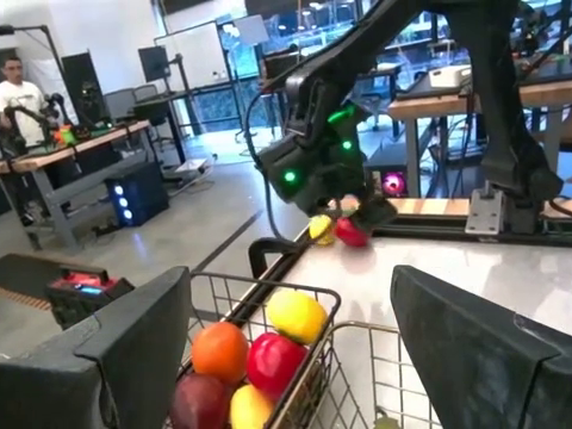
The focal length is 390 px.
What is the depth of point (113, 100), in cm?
425.0
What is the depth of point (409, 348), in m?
0.096
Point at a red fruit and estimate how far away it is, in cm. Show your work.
Location: (277, 353)
Endpoints: (256, 387), (286, 339)
Size in pixels = √((286 − 256)² + (387 − 339)²) = 57 px
Physical size ≈ 5.7 cm
Depth = focal length × physical size / size in pixels = 390 × 5.7 / 57 = 39.0 cm
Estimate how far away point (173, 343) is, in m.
0.089
